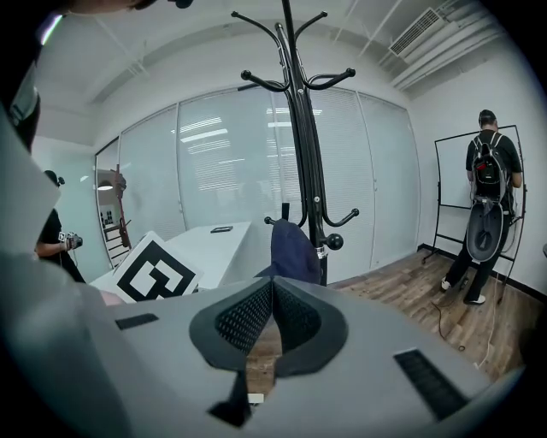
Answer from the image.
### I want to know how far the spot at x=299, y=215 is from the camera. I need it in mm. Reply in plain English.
About 1227 mm.

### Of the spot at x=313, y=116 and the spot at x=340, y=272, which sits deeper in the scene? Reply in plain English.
The spot at x=340, y=272.

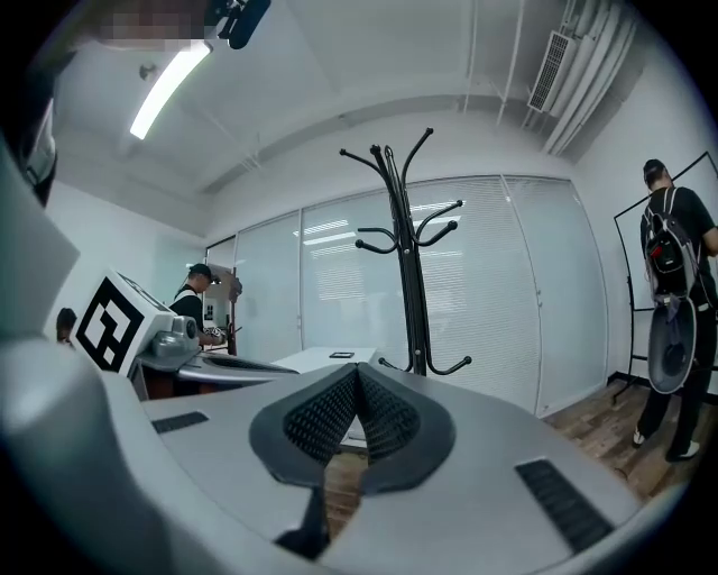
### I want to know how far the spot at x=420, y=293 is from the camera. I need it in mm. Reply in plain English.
About 383 mm.

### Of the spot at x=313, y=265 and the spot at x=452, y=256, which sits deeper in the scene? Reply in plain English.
The spot at x=313, y=265.

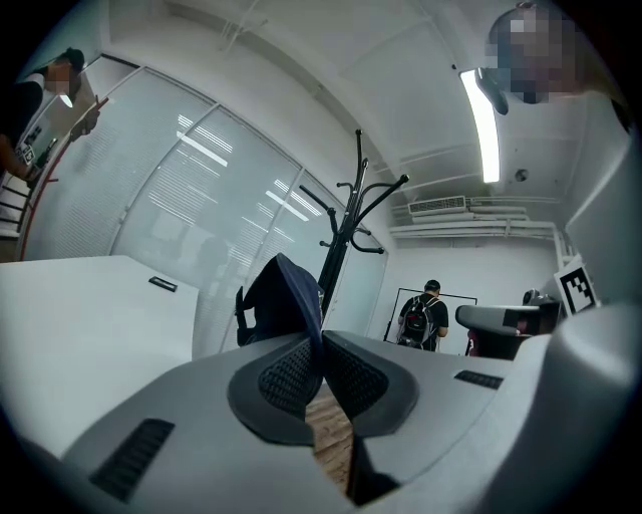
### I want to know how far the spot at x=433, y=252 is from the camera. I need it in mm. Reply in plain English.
About 2141 mm.

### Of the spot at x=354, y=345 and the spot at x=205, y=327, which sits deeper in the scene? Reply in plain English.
The spot at x=205, y=327.

